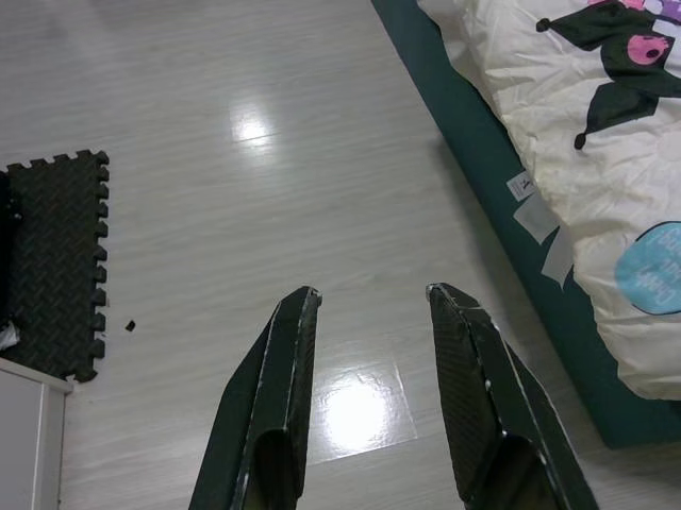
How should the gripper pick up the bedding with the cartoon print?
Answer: Pinch a loose fold of the fabric gently and lift slowly so it doesn't snag or tear.
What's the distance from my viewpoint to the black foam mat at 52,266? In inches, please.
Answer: About 36.4 inches
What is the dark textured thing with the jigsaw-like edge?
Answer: An interlocking foam mat tile
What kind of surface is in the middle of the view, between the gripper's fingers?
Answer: A shiny, pale wood-look floor
